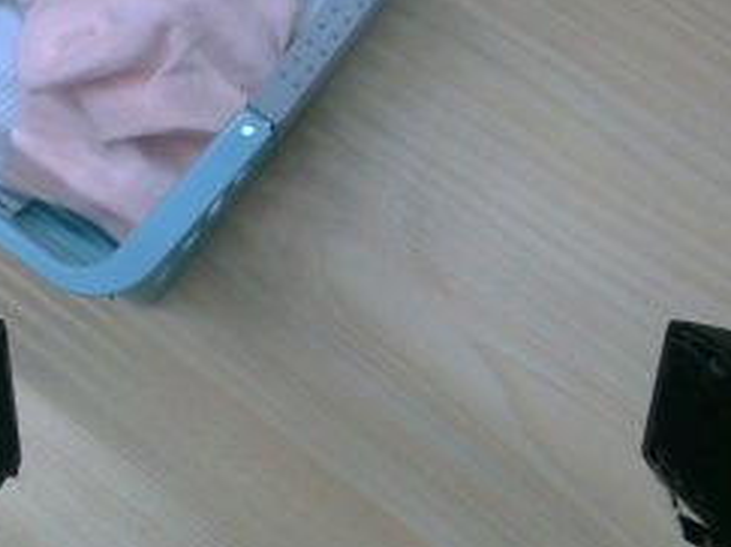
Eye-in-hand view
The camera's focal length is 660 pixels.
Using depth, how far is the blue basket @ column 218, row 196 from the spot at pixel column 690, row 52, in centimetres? 22.0 cm
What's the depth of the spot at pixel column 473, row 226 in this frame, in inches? 10.2 in
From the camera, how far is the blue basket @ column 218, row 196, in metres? 0.165 m
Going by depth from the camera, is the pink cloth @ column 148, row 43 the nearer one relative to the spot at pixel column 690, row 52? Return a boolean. True
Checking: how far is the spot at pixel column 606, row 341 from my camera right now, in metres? 0.256 m
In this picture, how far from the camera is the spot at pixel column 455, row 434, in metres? 0.241 m
